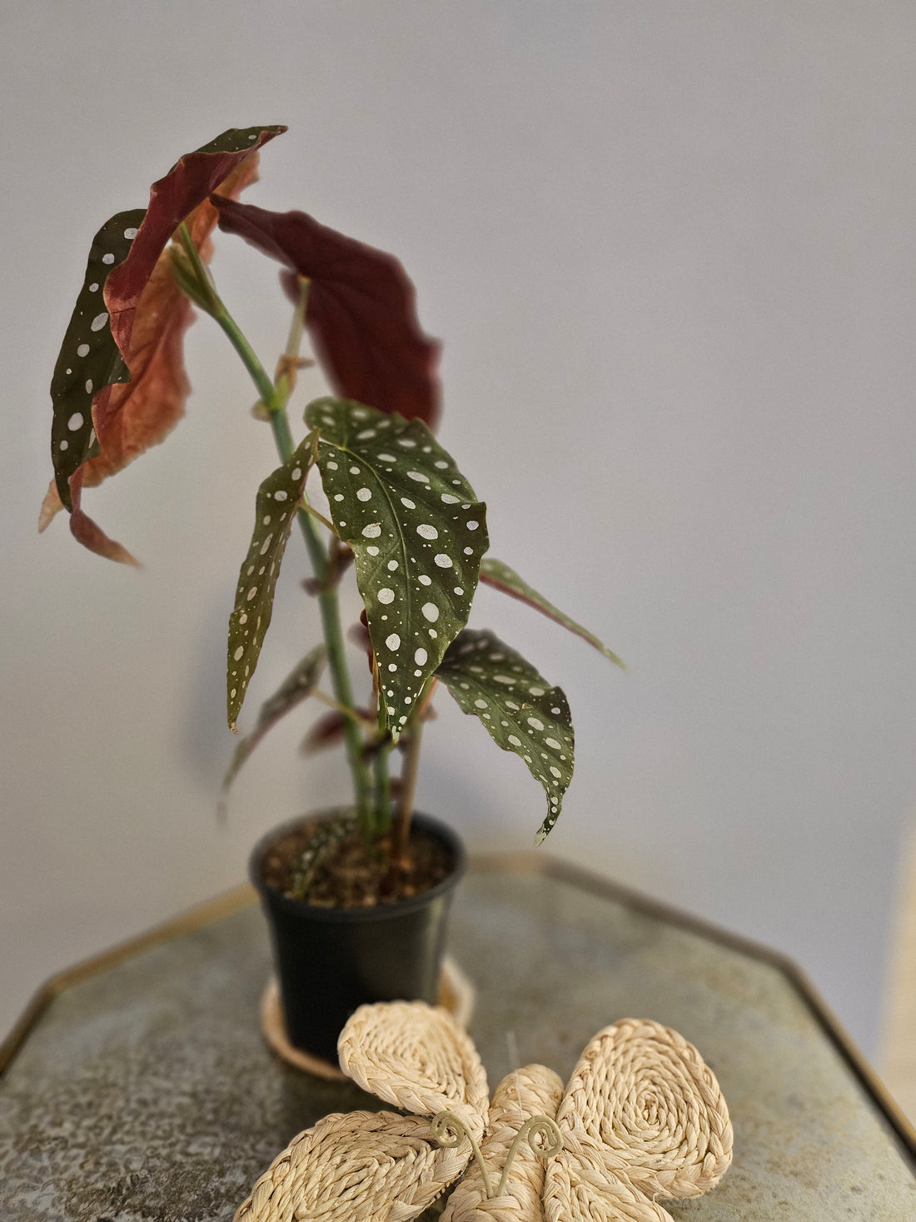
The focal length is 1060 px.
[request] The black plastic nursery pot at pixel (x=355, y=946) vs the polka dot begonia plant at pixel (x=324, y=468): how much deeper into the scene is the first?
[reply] Estimated 12cm.
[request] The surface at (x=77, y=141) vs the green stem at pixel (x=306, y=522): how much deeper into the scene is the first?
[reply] Estimated 9cm.
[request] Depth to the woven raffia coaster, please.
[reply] About 63cm.
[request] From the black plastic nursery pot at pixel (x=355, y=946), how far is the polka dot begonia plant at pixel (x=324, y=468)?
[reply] approx 28cm
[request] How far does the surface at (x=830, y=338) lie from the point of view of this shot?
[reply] Close to 76cm.
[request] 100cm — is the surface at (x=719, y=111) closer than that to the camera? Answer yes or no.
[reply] Yes
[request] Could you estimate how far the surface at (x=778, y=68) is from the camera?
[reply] Estimated at 72cm.
